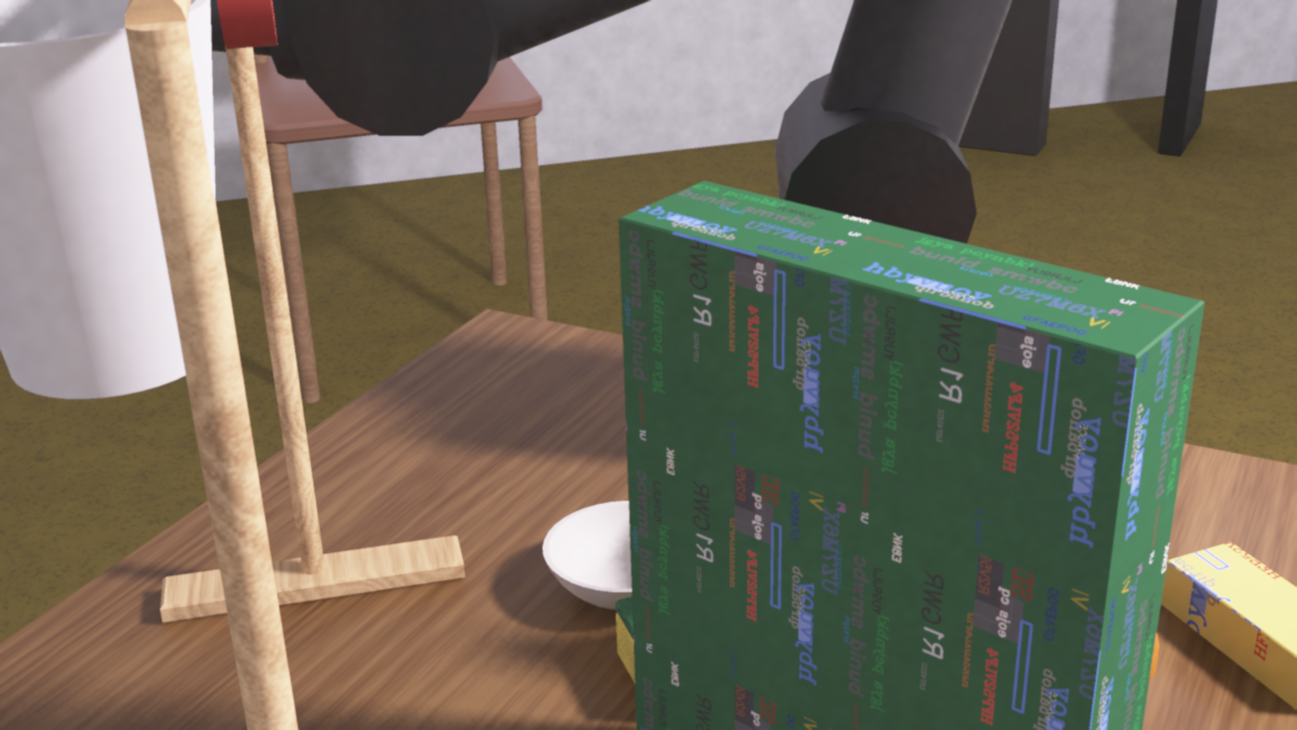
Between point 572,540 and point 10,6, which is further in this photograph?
point 572,540

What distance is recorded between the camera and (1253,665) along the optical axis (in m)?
0.746

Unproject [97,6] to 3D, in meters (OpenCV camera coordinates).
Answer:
(-0.152, -0.099, 0.423)

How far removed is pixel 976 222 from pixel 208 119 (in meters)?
2.834

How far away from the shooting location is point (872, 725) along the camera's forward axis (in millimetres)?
577

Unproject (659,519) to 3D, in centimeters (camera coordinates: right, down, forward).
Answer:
(0.4, 6.2, 61.4)

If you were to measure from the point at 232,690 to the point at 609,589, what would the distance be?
193 mm

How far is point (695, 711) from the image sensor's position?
2.106 feet

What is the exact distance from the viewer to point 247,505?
0.351 m

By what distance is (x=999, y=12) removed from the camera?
819mm

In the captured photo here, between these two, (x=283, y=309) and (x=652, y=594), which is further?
(x=283, y=309)

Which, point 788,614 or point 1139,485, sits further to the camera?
point 788,614

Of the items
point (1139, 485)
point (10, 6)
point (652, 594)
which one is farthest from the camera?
point (652, 594)

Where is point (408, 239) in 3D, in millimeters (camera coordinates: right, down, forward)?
(-487, -255, 3110)

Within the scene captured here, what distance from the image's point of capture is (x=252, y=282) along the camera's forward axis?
2926 mm

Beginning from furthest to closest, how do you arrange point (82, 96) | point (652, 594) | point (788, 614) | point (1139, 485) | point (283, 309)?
point (283, 309)
point (652, 594)
point (788, 614)
point (1139, 485)
point (82, 96)

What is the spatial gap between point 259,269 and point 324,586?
18.1 cm

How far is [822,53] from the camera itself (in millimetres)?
3590

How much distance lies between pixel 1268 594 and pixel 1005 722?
29.3 cm

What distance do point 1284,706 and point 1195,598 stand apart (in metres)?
0.070

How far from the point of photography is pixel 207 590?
81.7cm

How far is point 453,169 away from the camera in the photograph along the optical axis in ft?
11.363

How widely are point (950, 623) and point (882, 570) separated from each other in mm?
30
